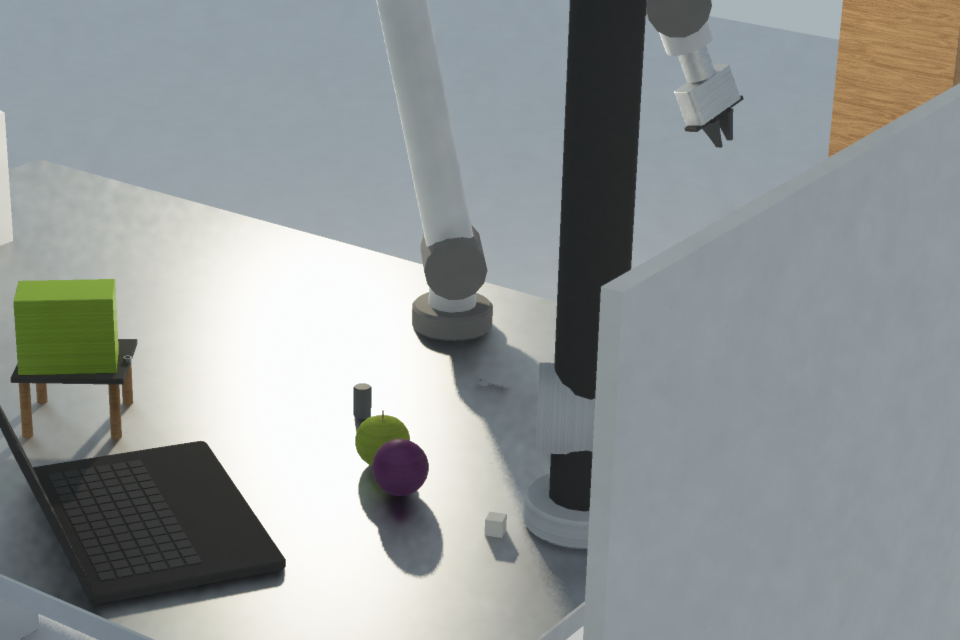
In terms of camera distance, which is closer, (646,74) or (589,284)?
(589,284)

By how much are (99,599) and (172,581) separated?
0.080m

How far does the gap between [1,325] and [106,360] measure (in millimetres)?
409

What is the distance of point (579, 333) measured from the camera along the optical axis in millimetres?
2232

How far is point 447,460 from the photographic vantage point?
2501 millimetres

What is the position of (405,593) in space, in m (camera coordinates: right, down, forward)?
(-0.080, 0.294, 2.206)

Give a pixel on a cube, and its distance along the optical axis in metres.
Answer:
[495,524], 2.320 metres

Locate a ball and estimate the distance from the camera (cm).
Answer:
[400,467], 237.4 cm

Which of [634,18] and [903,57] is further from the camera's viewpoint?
[903,57]

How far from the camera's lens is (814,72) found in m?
6.681

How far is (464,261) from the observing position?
2.799 m

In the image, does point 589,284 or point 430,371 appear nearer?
point 589,284

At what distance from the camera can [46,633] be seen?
341.3 centimetres

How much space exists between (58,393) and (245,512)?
1.421ft

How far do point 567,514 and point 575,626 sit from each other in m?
0.158

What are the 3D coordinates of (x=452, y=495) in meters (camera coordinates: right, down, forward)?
(-0.032, 0.206, 2.417)

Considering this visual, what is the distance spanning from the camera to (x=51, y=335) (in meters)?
2.480

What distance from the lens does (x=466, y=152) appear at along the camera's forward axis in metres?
5.824

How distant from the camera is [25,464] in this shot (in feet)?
6.805
